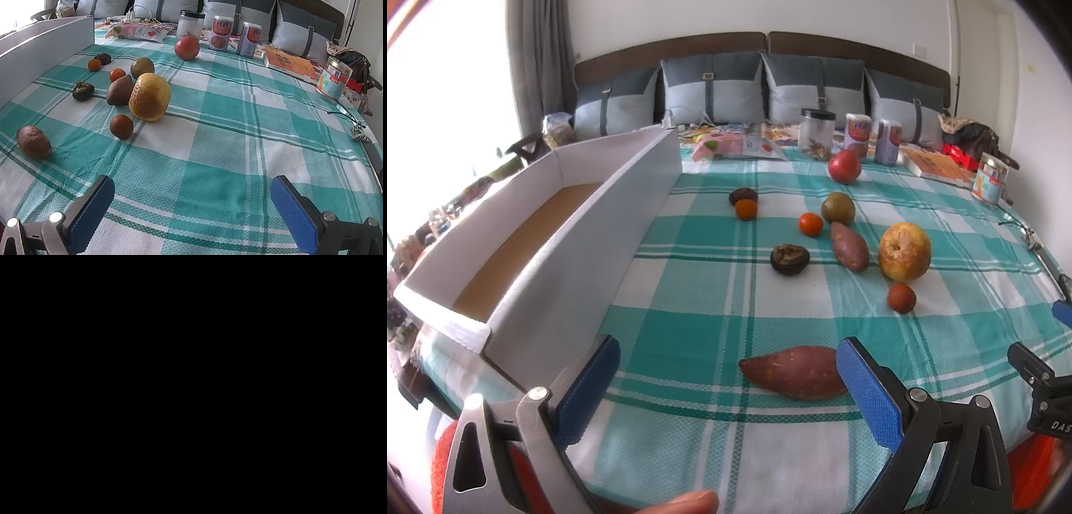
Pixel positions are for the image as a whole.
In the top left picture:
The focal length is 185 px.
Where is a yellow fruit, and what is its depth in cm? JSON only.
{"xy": [150, 97], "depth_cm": 22.5}
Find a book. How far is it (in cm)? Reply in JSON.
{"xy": [290, 63], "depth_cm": 55.9}
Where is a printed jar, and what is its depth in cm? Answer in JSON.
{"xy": [334, 80], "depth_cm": 40.6}
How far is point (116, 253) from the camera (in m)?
0.12
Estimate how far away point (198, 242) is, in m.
0.14
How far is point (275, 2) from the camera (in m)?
1.13
